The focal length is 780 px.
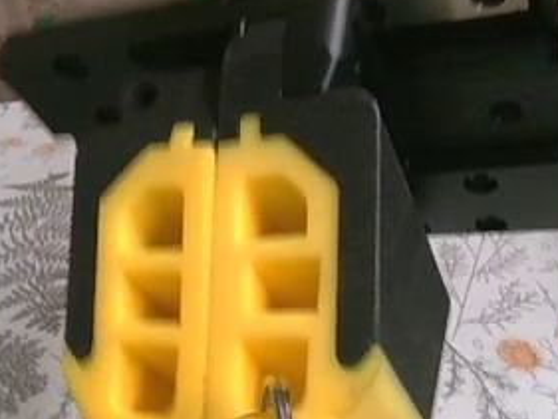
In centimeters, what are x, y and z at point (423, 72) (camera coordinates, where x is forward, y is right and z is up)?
(13.5, 2.5, 2.4)

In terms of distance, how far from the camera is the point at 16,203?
0.541 meters

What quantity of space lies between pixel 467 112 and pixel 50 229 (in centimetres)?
42.3

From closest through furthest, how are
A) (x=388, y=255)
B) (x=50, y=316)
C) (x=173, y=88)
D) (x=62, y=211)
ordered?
(x=388, y=255) → (x=173, y=88) → (x=50, y=316) → (x=62, y=211)

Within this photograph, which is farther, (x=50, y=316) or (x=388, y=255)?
(x=50, y=316)

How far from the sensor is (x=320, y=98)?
0.113 m

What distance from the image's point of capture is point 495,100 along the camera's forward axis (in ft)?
0.444

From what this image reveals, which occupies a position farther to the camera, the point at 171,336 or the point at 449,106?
the point at 449,106

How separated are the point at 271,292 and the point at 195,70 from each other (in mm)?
42

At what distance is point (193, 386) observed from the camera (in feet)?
0.361

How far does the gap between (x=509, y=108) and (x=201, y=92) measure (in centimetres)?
5.5

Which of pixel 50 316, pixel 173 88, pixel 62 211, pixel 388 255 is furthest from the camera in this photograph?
pixel 62 211

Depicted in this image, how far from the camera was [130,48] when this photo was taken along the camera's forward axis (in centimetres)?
13.3

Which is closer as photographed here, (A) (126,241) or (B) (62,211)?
(A) (126,241)

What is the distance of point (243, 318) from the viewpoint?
0.110 meters

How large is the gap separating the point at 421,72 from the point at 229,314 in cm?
5.6

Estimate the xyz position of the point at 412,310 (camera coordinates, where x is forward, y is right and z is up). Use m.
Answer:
(0.120, 0.020, -0.015)

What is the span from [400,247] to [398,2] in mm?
42

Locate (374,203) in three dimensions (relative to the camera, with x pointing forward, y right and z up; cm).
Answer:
(10.6, 1.3, 0.1)

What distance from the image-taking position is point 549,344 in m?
0.413

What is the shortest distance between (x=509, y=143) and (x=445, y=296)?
0.102 ft

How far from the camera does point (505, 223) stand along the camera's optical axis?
0.159 m

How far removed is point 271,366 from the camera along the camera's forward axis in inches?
4.39
